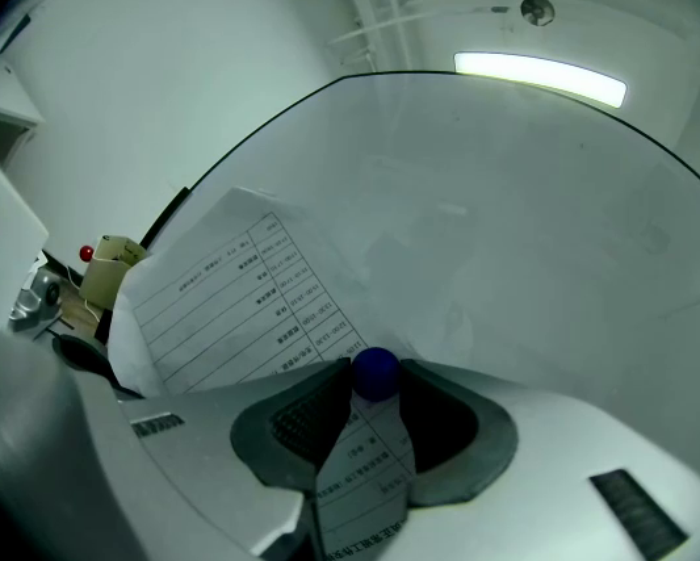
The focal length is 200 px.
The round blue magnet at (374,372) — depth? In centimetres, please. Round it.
Around 11cm

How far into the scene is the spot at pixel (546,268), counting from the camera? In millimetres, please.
Around 101mm

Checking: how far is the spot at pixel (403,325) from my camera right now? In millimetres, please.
Around 121mm

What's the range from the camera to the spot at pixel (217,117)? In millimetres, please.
Around 525mm

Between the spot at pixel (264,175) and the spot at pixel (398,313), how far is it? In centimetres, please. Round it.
Around 28cm

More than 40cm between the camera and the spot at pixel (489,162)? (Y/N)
N

